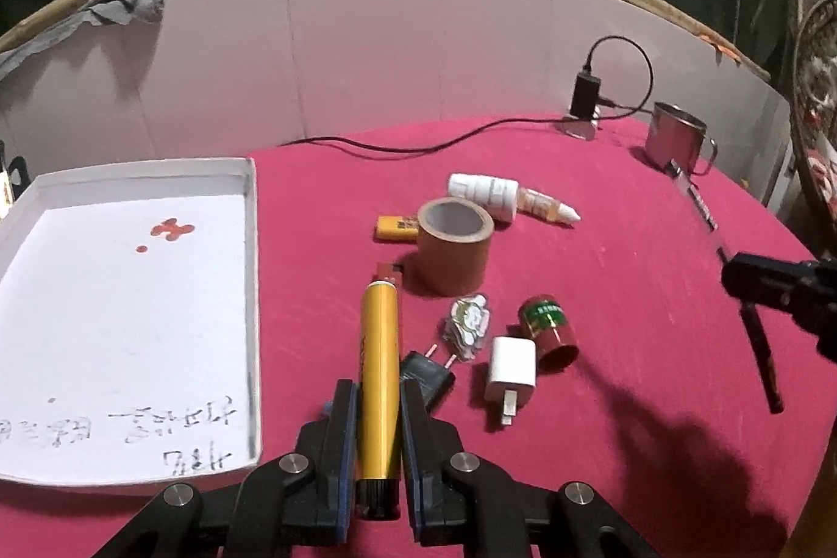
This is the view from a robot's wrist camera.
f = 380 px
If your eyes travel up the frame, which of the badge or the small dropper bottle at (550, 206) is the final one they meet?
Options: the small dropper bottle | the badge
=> the small dropper bottle
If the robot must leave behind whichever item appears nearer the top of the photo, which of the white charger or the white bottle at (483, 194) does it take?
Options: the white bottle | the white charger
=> the white charger
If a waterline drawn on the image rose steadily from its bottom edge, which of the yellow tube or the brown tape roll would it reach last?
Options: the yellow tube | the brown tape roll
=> the brown tape roll
